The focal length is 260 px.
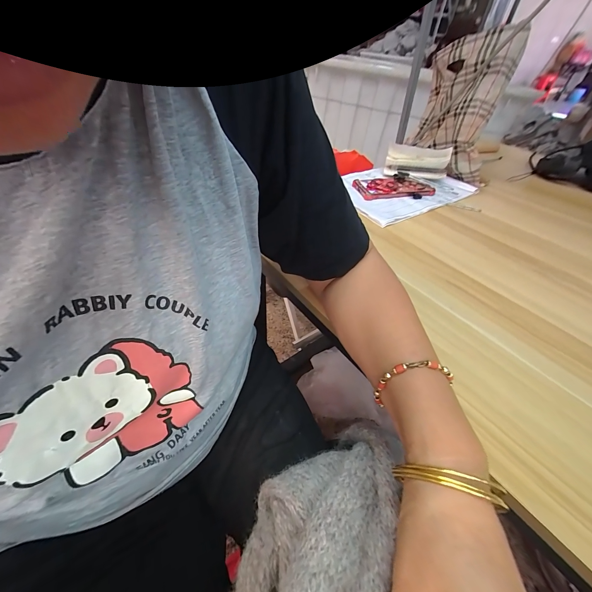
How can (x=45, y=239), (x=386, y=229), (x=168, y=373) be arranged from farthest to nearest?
1. (x=386, y=229)
2. (x=168, y=373)
3. (x=45, y=239)

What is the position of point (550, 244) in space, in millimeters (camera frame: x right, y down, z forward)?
(449, -90, 466)

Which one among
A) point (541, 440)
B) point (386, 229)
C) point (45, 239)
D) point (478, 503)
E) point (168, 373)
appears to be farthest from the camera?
point (386, 229)

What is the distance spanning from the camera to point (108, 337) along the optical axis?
0.546 ft

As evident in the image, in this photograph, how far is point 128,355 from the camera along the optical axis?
6.94 inches

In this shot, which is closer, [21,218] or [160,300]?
[21,218]

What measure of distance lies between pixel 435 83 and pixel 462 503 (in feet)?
2.752

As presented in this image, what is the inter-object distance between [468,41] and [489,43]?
50 millimetres

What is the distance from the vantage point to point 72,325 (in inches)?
6.01

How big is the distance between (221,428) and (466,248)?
1.493 ft

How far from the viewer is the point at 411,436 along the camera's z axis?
173 mm

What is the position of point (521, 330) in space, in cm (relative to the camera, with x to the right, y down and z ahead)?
(27.1, 4.1, 31.7)

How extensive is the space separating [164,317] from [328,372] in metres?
0.737

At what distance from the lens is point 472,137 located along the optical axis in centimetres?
54.9

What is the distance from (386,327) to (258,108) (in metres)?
0.190

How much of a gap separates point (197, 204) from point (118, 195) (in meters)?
0.045

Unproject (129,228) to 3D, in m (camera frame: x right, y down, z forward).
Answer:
(-0.094, -0.038, 0.149)

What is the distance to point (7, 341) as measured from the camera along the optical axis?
0.403ft

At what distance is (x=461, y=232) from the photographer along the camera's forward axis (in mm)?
472

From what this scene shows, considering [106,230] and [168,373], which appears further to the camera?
[168,373]

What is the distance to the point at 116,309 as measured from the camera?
164 millimetres

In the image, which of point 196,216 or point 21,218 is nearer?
point 21,218

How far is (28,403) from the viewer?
14.5 cm
